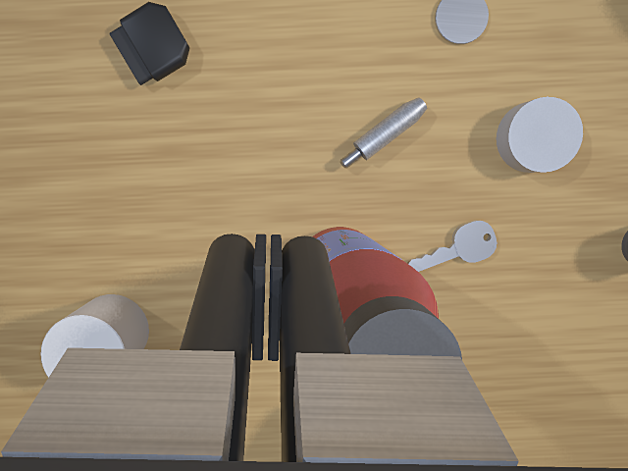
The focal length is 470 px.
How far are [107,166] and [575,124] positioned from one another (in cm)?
23.1

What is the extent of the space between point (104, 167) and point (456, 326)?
0.664 ft

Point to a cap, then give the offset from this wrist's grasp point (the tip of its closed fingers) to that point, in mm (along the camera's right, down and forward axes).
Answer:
(540, 135), offset (119, -58, 124)

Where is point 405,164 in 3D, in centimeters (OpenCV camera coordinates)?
(4.6, -3.6, 24.6)

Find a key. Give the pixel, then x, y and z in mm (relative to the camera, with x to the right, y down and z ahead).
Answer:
(461, 246), at (75, 6, 250)

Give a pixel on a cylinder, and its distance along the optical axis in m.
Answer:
[96,329], 0.206 m

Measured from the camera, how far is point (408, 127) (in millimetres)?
236

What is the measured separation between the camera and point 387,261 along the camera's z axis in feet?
0.508

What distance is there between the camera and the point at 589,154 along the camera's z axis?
252 mm

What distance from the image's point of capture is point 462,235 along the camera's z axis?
24.9 centimetres

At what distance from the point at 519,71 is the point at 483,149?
0.137ft

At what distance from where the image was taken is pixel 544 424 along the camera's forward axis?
0.269 m

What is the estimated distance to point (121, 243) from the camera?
9.47 inches

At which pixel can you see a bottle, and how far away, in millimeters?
[380,301], 128 millimeters

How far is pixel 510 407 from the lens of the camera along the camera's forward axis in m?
0.266

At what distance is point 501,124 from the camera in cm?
24.4

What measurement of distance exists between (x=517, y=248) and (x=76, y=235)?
0.756 ft

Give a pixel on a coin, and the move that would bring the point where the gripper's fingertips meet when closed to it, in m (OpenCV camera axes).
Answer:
(461, 20), offset (0.083, -0.115, 0.126)

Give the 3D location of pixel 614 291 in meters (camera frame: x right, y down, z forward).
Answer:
(0.157, 0.030, 0.262)

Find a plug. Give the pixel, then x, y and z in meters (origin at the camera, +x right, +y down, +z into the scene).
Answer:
(150, 42), at (-0.078, -0.092, 0.221)
